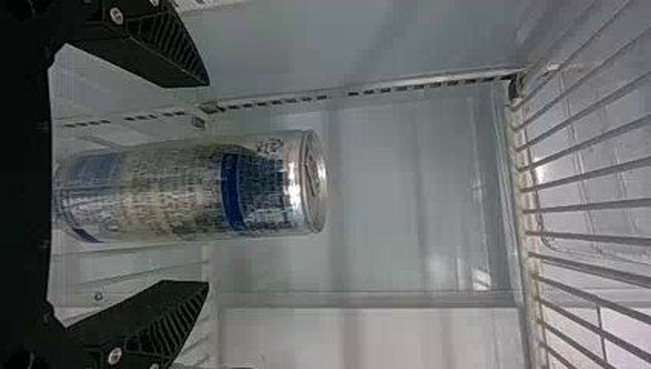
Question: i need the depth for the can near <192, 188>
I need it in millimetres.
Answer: 153 mm

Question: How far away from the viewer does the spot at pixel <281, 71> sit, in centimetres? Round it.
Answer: 25 cm

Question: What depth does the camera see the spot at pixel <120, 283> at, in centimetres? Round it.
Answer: 22 cm

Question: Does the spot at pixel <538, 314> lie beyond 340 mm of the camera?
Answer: no

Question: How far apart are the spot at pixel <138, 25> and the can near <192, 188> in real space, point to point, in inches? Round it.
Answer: 3 in

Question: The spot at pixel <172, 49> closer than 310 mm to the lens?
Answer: yes

